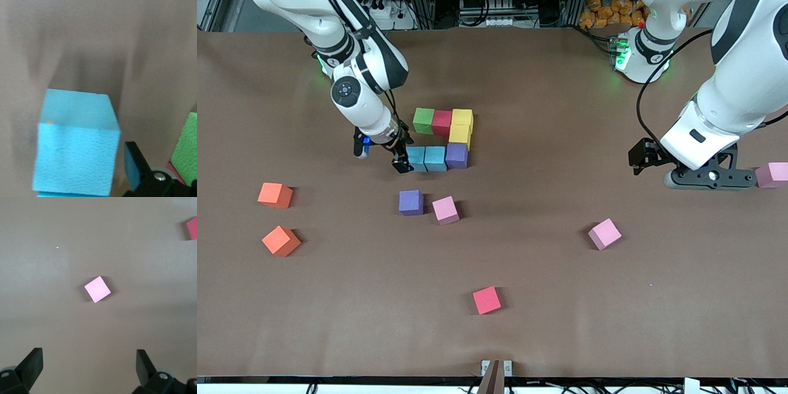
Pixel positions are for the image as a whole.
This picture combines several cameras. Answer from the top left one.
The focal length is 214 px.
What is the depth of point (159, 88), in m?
0.205
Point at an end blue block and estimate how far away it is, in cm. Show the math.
Position in the image: (77, 133)
Edge pixels: (37, 139), (117, 147)
Apparent span = sqrt((117 - 37)^2 + (147 - 139)^2) = 80 px
Actual span ≈ 5.3 cm
Depth = focal length * actual span / apparent span = 214 * 5.3 / 80 = 14.2 cm
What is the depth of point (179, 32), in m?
0.190
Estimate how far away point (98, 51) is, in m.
0.194
